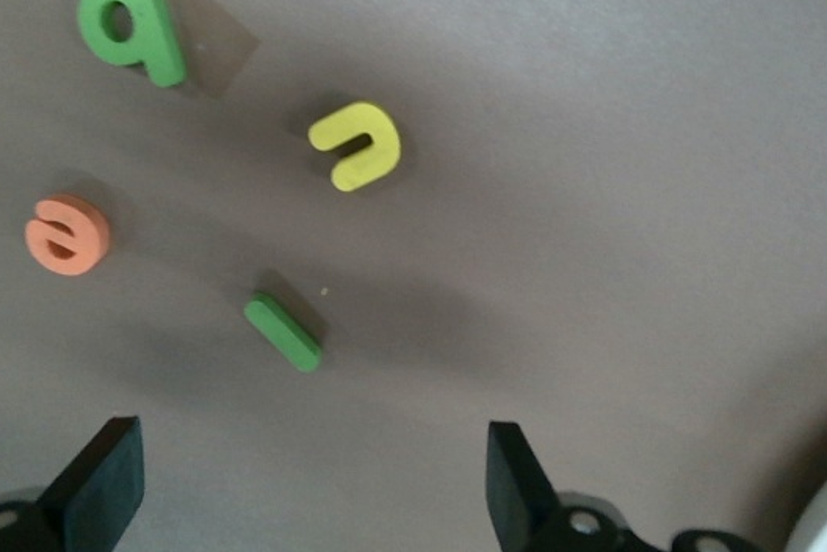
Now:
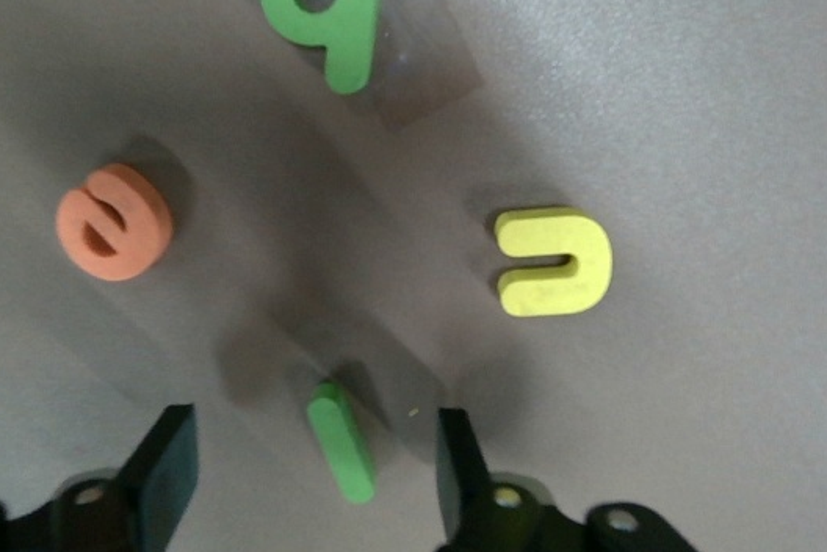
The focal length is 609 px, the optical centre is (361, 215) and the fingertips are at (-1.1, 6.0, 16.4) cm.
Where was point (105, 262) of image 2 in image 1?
[71, 262]
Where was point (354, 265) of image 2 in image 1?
[236, 202]
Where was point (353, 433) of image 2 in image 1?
[287, 321]
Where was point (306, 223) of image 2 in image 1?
[191, 186]
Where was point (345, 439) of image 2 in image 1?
[279, 326]
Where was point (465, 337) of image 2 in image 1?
[332, 223]
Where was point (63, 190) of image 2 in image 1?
[23, 223]
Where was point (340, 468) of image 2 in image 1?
[285, 349]
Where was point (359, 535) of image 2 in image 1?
[322, 398]
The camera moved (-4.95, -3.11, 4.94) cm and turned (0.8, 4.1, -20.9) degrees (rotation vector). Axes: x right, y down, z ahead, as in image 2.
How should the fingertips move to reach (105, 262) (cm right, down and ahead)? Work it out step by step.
Same point in image 1: (71, 262)
Lens distortion: small
With the camera's turn undone = (71, 262) rotated by (-0.8, -4.1, 20.9) degrees = (17, 154)
Disparity in y = 154 - 262 = -108 px
Pixels from centre = 154 - 215 = -61 px
Depth = (focal length * move down - pixels from centre * move ahead) / disparity = (609 * (-3.11) - (-61) * 4.94) / (-108) = (-1893.99 - (-301.34)) / (-108) = -1592.65 / (-108) = 14.7 cm
Right of the camera = (x - centre x) * depth / focal length = (105 - 361) * 14.7 / 609 = -6.2 cm
Down from the camera = (y - centre y) * depth / focal length = (262 - 215) * 14.7 / 609 = 1.1 cm
From the fingertips = (right, down, depth) - fingertips = (-6.2, 1.1, 14.7) - (-1.1, 6.0, 16.4) = (-5.1, -4.9, -1.7) cm
Would closing now pinch that exact spot? no
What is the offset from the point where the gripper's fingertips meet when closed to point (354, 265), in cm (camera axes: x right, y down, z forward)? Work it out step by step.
Same point in image 1: (236, 202)
Lens distortion: small
With the camera's turn undone = (236, 202) rotated by (-0.8, -4.1, 20.9) degrees = (203, 158)
Disparity in x = 203 - 354 = -151 px
Pixels from centre = 203 - 361 = -158 px
Depth = (focal length * move right - pixels from centre * move ahead) / disparity = (609 * (-4.95) - (-158) * 4.94) / (-151) = (-3014.55 - (-780.52)) / (-151) = -2234.03 / (-151) = 14.8 cm
Right of the camera = (x - centre x) * depth / focal length = (354 - 361) * 14.8 / 609 = -0.2 cm
Down from the camera = (y - centre y) * depth / focal length = (265 - 215) * 14.8 / 609 = 1.2 cm
From the fingertips = (right, down, depth) - fingertips = (-0.2, 1.2, 14.8) - (-1.1, 6.0, 16.4) = (0.9, -4.8, -1.6) cm
Would closing now pinch that exact spot? no
